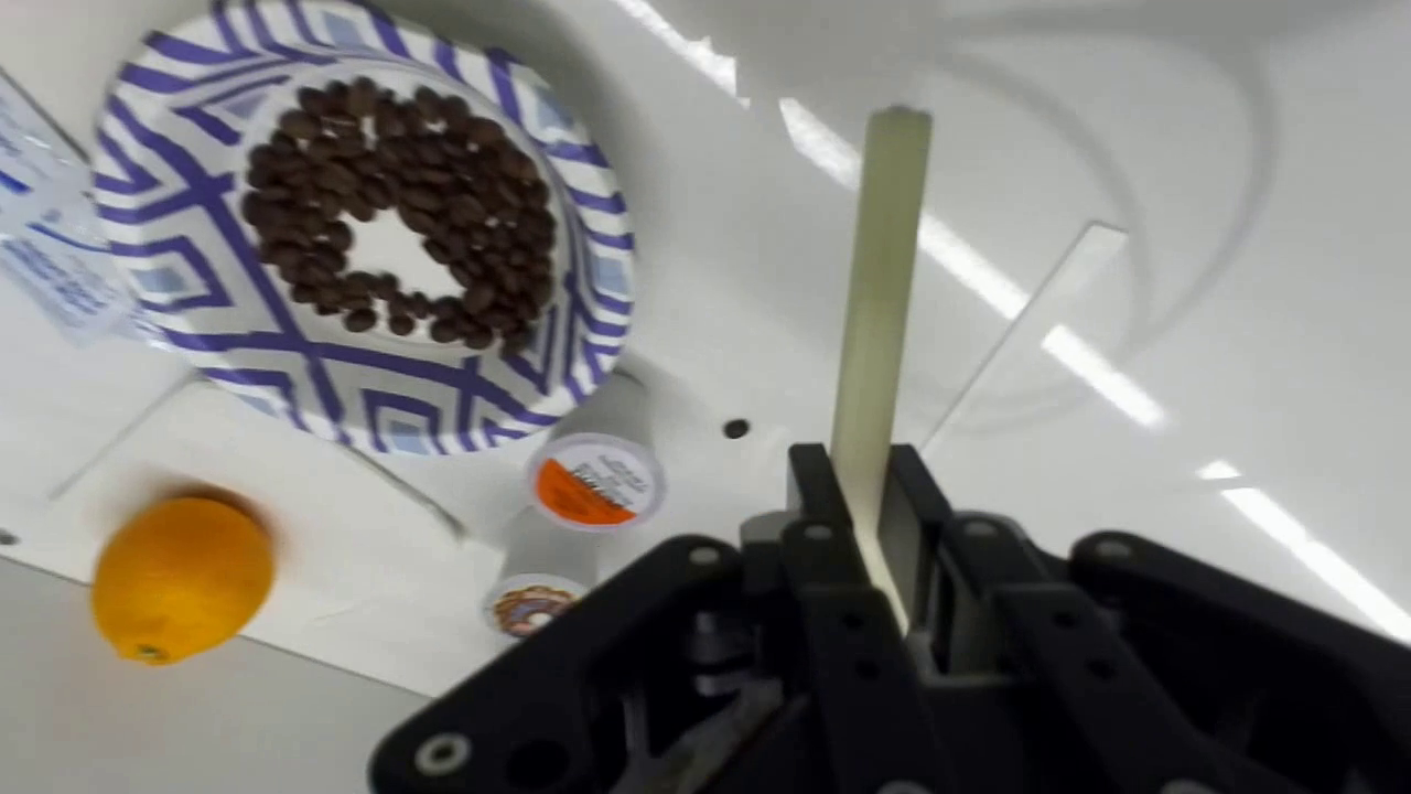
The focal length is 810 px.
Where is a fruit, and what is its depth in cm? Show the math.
Location: (183, 577)
Edge pixels: (131, 520), (228, 638)
Size in the image = sqrt((228 - 131)^2 + (638 - 520)^2) = 153 px
Physical size ≈ 6.1 cm
Depth = focal length * physical size / size in the image = 810 * 6.1 / 153 = 32.3 cm
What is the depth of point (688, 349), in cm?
30.5
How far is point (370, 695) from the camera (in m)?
0.439
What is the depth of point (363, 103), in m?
0.237
